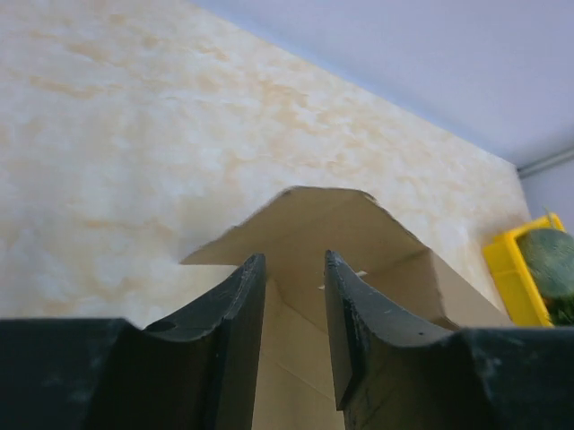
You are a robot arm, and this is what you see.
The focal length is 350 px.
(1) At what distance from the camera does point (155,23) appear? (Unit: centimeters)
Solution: 40.1 centimeters.
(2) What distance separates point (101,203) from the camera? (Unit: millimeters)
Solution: 305 millimeters.
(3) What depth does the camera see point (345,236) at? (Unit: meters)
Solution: 0.256 meters.
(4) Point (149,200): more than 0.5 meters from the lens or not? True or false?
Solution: False.
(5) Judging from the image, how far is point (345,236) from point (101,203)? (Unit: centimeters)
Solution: 21.3 centimeters.
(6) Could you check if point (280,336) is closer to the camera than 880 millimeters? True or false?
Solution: True.
